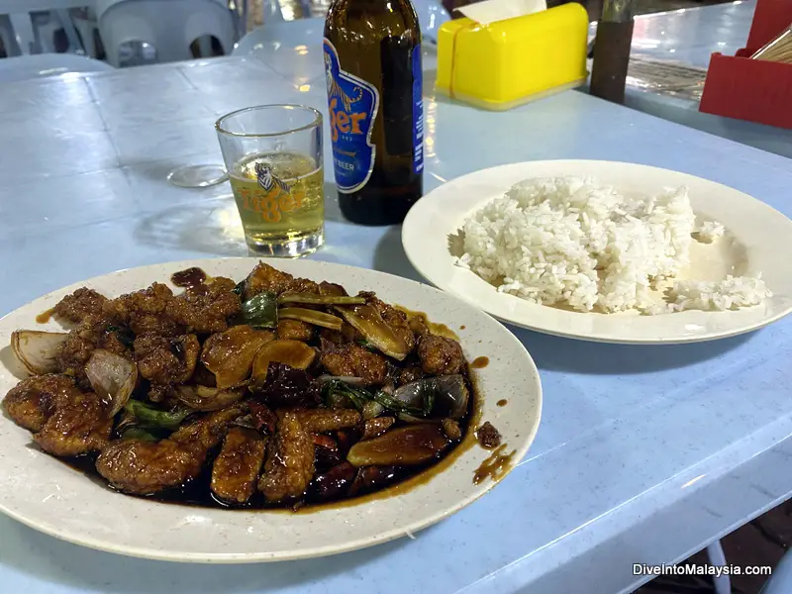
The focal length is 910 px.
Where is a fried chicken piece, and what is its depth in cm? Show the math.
Pixel: (165, 454)
Opposite edges: (108, 480), (245, 411)
Span in pixels = √((245 - 108)² + (480 - 411)²) = 153 px
Actual span ≈ 6.5 cm
Depth = focal length · actual span / span in pixels = 910 · 6.5 / 153 = 38.7 cm
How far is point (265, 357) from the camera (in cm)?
43.1
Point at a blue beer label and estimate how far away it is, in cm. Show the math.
Pixel: (350, 124)
Opposite edges: (329, 41), (358, 189)
Span in pixels = √((358 - 329)² + (189 - 41)²) = 151 px
Actual span ≈ 9.6 cm
Depth = focal length · actual span / span in pixels = 910 · 9.6 / 151 = 57.9 cm
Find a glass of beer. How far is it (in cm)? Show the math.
Pixel: (276, 176)
Opposite edges: (262, 105), (292, 255)
Span in pixels = √((292 - 262)² + (255 - 105)²) = 153 px
Actual span ≈ 9.5 cm
Depth = focal length · actual span / span in pixels = 910 · 9.5 / 153 = 56.5 cm
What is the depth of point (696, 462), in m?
0.413
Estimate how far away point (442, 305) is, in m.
0.467
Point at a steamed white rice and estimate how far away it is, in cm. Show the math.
Pixel: (597, 248)
Opposite edges: (463, 228), (763, 284)
Span in pixels = √((763 - 463)² + (284 - 228)²) = 305 px
Actual span ≈ 17.3 cm
Depth = focal length · actual span / span in pixels = 910 · 17.3 / 305 = 51.6 cm
